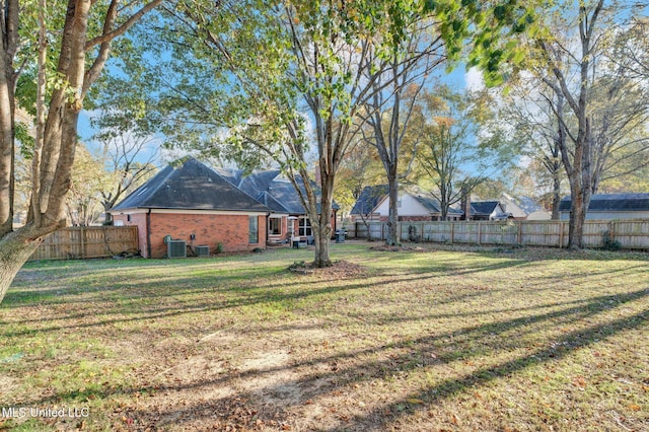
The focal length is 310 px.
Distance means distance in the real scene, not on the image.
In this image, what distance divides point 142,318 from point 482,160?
993 inches

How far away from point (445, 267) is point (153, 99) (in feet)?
36.9

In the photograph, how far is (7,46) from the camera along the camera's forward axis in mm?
3807

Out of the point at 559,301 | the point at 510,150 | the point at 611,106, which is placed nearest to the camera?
the point at 559,301

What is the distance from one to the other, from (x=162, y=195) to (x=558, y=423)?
16.5 meters

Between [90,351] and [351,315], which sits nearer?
[90,351]

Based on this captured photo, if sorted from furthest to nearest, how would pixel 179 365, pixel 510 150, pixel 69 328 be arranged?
1. pixel 510 150
2. pixel 69 328
3. pixel 179 365

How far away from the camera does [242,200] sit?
59.9 feet

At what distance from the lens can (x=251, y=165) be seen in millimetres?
12328

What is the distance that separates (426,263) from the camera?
12383 mm

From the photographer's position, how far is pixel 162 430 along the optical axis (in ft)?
8.44

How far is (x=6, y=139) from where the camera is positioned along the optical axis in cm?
324

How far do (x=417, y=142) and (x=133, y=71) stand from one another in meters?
16.1

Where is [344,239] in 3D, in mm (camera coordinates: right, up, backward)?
(1689, -2035, -26469)

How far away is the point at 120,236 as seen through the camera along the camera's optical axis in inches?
606

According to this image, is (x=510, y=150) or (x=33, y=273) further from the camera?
(x=510, y=150)

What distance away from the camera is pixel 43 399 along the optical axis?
298 cm

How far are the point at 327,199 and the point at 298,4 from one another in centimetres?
580

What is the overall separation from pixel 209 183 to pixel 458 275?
14.1 m

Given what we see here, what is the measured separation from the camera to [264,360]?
3.90 metres

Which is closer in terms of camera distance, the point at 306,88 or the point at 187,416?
the point at 187,416

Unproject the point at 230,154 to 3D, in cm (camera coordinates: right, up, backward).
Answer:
(-360, 236, -1191)

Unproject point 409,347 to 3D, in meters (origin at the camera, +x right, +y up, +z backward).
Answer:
(1.16, -1.80, -4.25)
